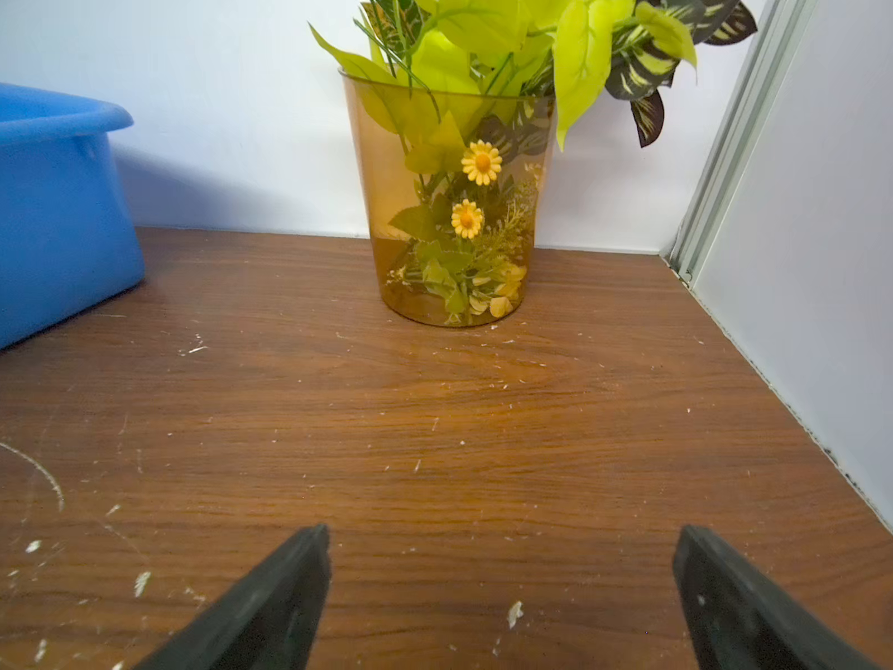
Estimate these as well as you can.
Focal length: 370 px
How far are the pincers' tips from the bright blue plastic storage box located at x=67, y=238?
(a) 373 mm
(b) 65 mm
(c) 208 mm
(d) 116 mm
(a)
